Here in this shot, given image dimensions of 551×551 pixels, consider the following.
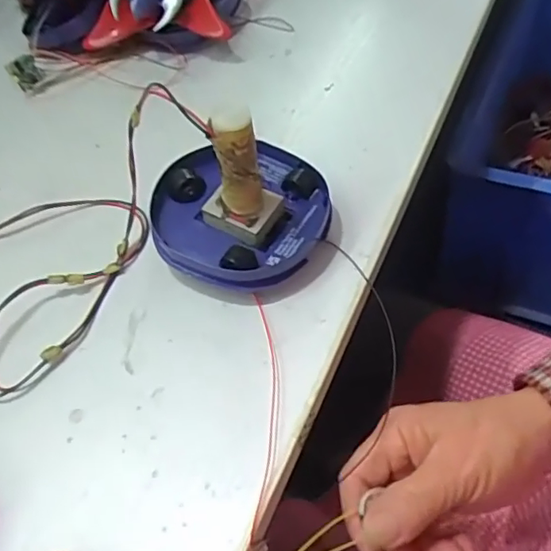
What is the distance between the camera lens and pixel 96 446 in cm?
30.0

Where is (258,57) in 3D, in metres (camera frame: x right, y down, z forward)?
(-0.015, -0.192, 0.503)

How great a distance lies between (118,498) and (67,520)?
0.086 feet

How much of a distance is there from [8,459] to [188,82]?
0.329 metres

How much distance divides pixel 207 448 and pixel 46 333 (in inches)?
5.03

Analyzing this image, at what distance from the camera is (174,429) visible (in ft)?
0.991

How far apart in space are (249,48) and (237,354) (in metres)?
0.293

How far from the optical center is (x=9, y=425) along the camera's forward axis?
0.311 m

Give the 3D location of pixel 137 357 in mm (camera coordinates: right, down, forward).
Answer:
(-80, 48, 331)

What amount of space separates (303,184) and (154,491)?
200 millimetres

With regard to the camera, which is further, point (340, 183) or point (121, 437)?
point (340, 183)

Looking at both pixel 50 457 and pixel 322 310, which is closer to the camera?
pixel 50 457

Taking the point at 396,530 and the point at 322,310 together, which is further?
the point at 322,310

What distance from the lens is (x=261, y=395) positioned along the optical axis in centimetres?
31.0

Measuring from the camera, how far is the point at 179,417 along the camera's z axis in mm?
306

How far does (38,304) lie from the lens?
35.4 cm

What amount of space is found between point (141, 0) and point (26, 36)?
0.128 meters

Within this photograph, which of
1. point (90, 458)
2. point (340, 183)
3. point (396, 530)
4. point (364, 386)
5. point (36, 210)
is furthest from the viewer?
point (340, 183)

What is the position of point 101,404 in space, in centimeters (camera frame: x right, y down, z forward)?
(-9.6, 7.1, 31.5)

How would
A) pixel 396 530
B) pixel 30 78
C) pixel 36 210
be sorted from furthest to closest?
1. pixel 30 78
2. pixel 36 210
3. pixel 396 530

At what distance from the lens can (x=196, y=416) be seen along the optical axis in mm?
306

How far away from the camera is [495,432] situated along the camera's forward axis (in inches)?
11.46

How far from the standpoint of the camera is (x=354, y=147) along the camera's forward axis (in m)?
1.092
